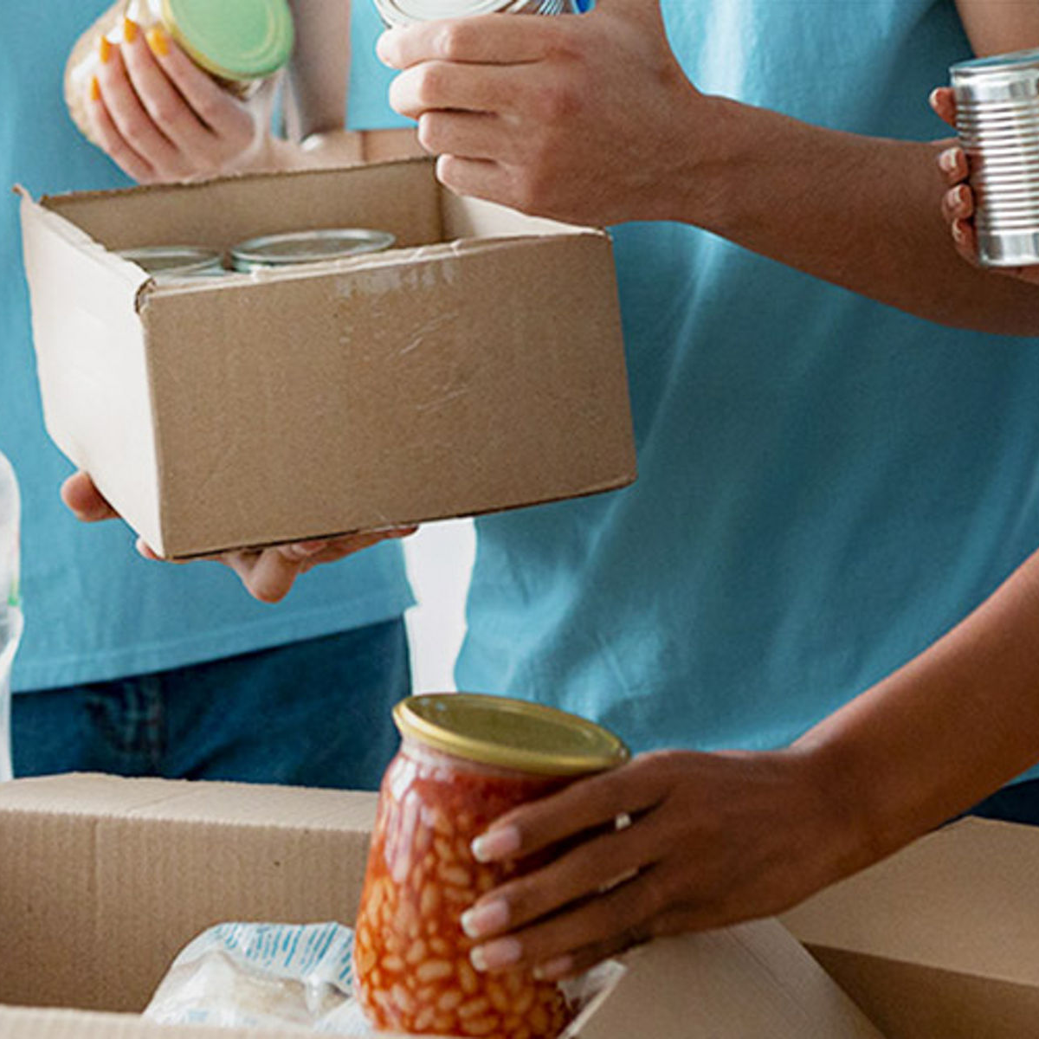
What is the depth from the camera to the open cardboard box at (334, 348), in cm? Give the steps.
Opposite edges: (37, 382), (623, 321)
Real span parallel to the image plane: about 24.5 cm
Apparent span = sqrt((623 - 37)^2 + (382 - 321)^2) = 589 px
Focal length: about 3570 px
Distance = focal length * real span / apparent span = 3570 * 24.5 / 589 = 148.5 cm
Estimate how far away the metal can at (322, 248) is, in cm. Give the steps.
Opposite edges: (228, 256), (396, 237)
Real span parallel to the image plane: about 7.7 cm
Apparent span = sqrt((396 - 228)^2 + (256 - 237)^2) = 169 px
Distance = focal length * real span / apparent span = 3570 * 7.7 / 169 = 162.7 cm
